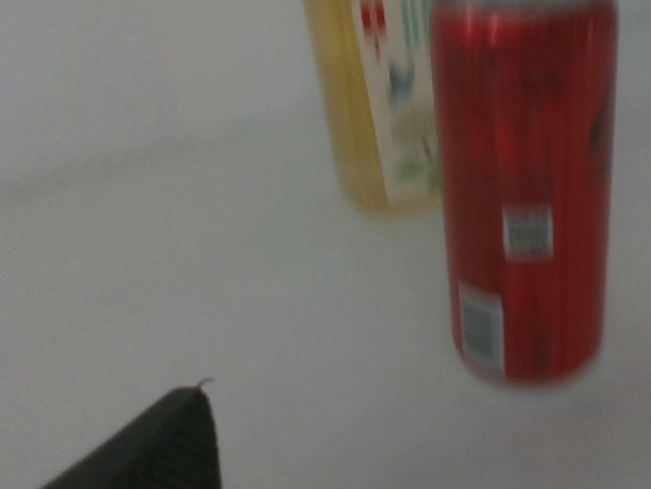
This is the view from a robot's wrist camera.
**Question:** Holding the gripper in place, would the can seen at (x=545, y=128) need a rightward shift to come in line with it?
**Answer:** No

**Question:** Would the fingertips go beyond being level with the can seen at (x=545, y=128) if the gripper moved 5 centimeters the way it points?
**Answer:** No

